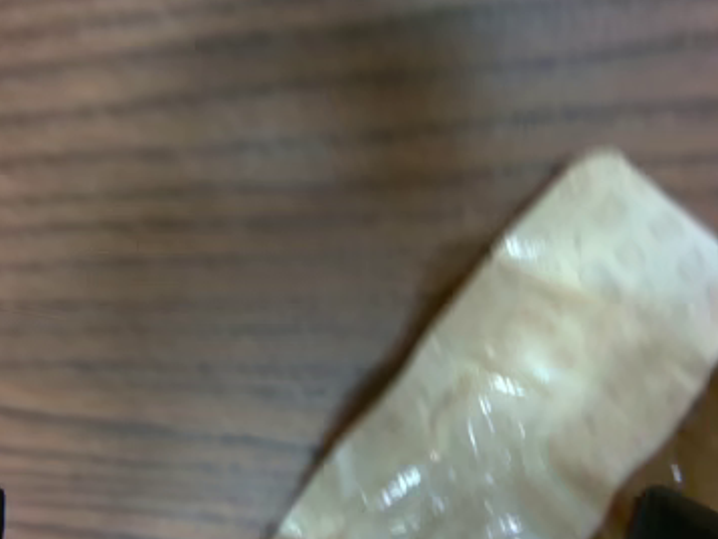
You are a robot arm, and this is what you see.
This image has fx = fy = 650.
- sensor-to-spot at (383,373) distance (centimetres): 13.6
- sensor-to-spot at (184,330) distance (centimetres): 13.6
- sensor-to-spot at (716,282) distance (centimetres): 12.0
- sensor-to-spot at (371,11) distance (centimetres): 11.7
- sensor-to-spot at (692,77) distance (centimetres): 11.8
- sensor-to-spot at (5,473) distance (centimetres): 14.7
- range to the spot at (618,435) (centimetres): 11.9
